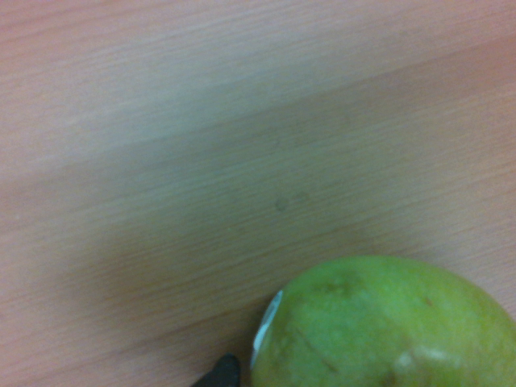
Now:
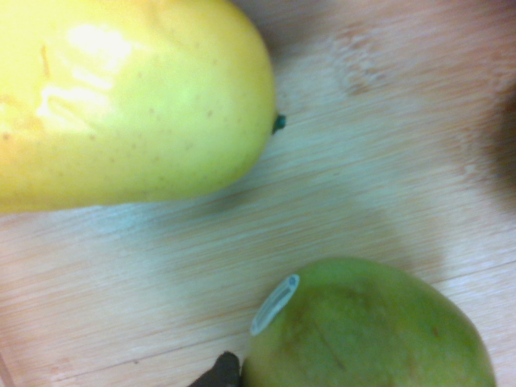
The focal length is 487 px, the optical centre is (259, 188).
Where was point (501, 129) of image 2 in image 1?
out of view
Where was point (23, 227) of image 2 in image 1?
out of view
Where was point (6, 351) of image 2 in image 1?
out of view
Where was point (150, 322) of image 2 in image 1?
out of view
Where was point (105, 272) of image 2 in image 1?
out of view
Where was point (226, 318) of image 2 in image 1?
out of view
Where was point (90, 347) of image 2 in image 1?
out of view
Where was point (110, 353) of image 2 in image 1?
out of view
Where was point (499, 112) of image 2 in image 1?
out of view
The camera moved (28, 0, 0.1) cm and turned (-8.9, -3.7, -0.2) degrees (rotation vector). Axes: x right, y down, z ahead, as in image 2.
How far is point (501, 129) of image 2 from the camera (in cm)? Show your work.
In image 1: out of view, so can't triangulate
Depth by eye: about 14.4 cm
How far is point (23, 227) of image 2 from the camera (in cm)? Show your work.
In image 1: out of view, so can't triangulate
Depth by eye: about 14.4 cm
